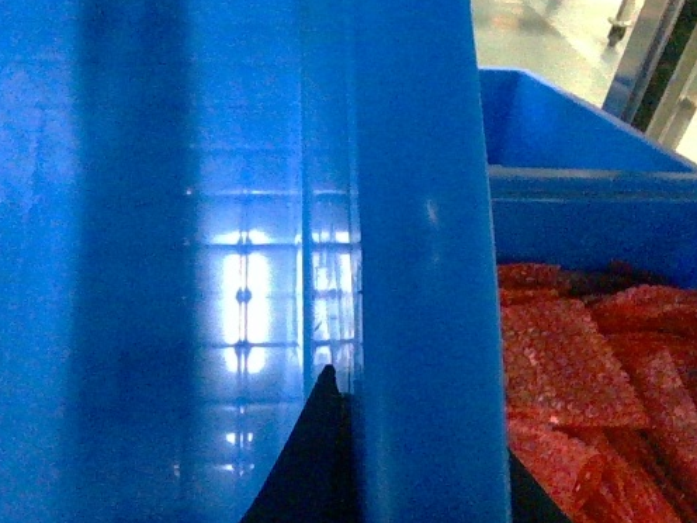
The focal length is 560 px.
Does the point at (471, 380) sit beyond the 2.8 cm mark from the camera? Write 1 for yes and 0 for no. 1
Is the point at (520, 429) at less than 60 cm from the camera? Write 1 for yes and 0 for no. 1
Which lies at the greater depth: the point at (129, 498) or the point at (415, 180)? point at (129, 498)
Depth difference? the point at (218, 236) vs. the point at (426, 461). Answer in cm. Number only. 15.9
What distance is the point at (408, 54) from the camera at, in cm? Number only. 7.2
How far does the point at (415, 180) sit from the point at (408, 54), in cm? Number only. 1.7
